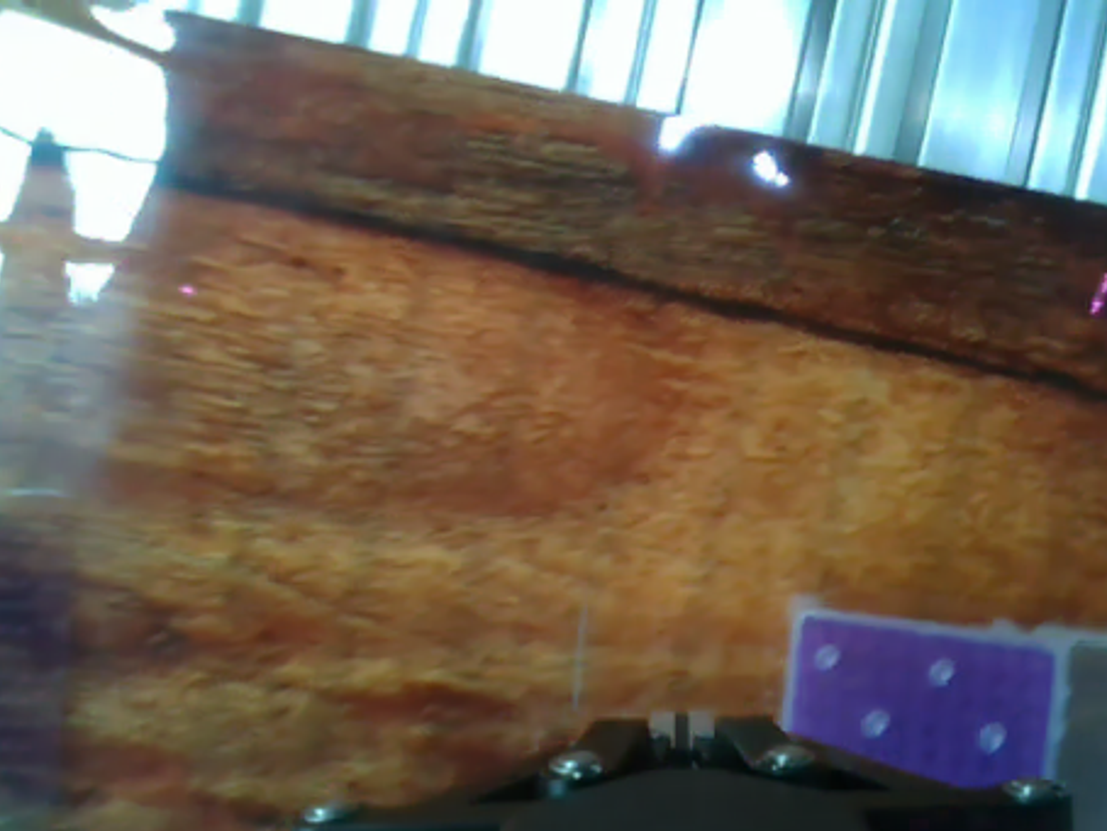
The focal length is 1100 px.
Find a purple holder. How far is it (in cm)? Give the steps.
Pixel: (920, 695)
Edge pixels: (789, 685), (1050, 719)
Span in the image = sqrt((1050 - 789)^2 + (719 - 685)^2) = 263 px
Physical span: about 8.1 cm
Distance from the camera = focal length * physical span / span in the image = 1100 * 8.1 / 263 = 33.9 cm
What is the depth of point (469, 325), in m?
0.390
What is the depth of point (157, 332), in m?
0.390
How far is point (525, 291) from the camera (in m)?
0.390
